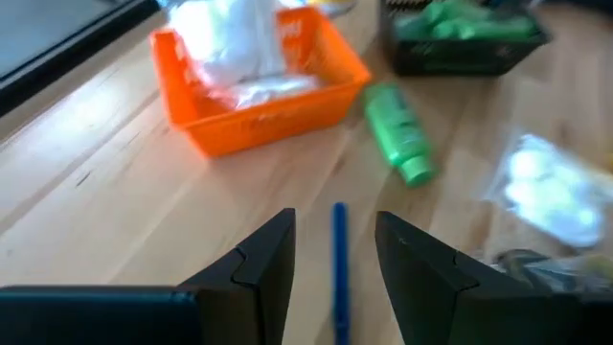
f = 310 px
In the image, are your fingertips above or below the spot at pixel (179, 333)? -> above
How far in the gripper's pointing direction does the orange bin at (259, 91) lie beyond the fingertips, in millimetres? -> 141 millimetres
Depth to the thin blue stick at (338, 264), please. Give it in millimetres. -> 215 millimetres
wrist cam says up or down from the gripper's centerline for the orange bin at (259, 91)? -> up
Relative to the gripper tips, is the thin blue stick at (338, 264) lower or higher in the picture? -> lower
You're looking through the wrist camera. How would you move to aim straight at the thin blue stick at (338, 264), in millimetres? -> right: 10 millimetres; down: 76 millimetres
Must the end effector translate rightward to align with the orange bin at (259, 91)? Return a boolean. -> false
